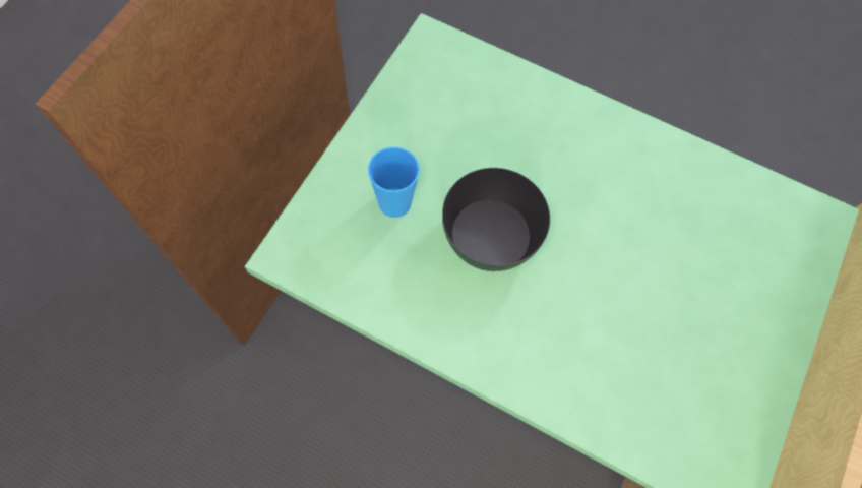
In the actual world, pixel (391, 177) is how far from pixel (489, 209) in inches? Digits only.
6.5
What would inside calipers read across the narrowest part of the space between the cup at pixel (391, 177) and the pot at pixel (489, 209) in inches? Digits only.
1.9
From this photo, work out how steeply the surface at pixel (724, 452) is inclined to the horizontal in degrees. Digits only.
0
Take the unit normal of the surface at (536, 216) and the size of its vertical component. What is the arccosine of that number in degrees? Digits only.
72
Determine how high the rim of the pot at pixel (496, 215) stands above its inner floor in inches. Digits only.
2.8
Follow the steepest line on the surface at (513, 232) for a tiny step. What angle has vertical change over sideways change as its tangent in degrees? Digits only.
0
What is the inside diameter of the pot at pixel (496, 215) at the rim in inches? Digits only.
6.3
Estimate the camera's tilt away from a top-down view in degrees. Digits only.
23
